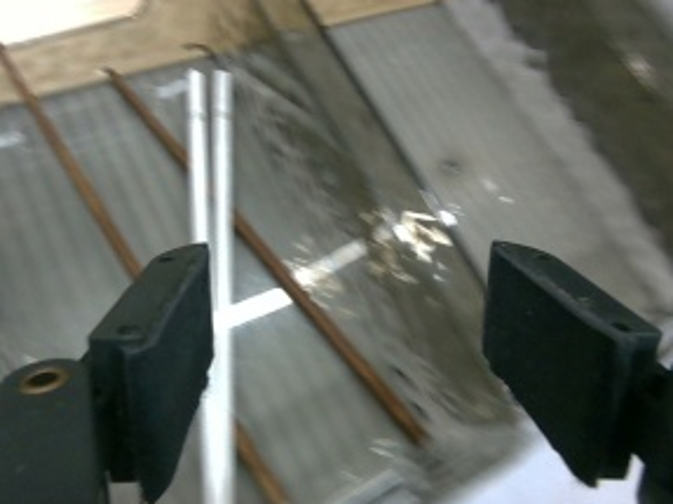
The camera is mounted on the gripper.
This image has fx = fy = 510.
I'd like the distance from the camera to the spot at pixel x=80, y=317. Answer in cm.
About 22.3 cm.

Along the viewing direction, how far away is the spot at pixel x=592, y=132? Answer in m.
I'd say 0.319 m.

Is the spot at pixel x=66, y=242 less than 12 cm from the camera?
No.

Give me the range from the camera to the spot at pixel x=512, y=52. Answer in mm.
Looks like 350 mm.

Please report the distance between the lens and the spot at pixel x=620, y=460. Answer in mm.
76 mm or so.

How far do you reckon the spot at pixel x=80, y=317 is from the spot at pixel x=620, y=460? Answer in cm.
Around 21.5 cm.

